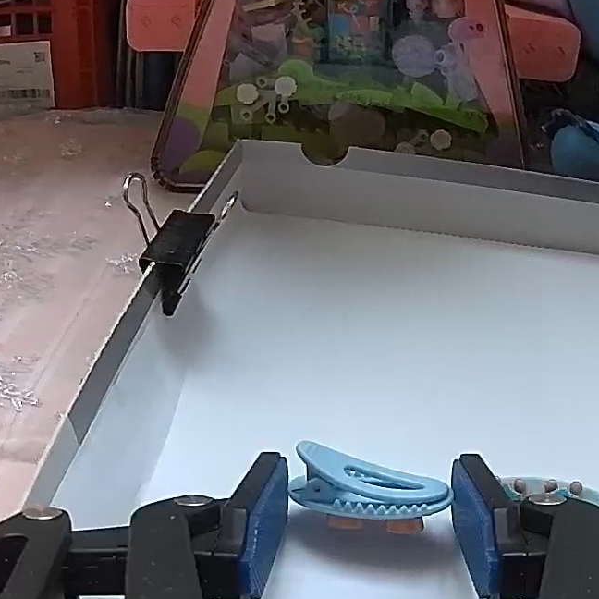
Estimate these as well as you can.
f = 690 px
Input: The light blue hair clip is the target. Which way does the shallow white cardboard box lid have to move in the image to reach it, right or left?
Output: Left
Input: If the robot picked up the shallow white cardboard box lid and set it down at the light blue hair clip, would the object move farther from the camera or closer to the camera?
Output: Closer
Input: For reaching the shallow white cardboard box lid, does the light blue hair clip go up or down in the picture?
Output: Up
